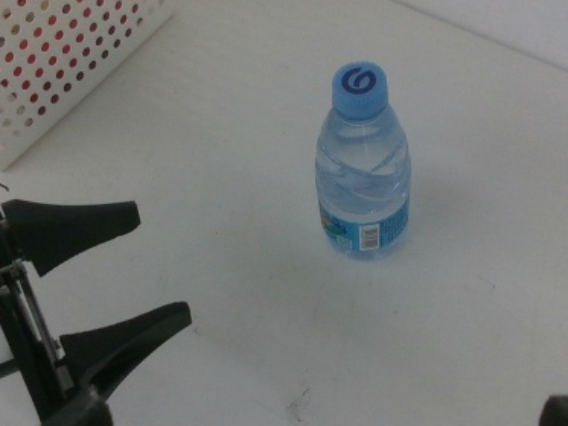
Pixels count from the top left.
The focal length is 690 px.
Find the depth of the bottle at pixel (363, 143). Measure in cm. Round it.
42 centimeters from the camera.
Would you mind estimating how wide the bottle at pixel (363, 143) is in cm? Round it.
6 centimeters, roughly.
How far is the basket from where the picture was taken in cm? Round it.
That's 54 centimeters.
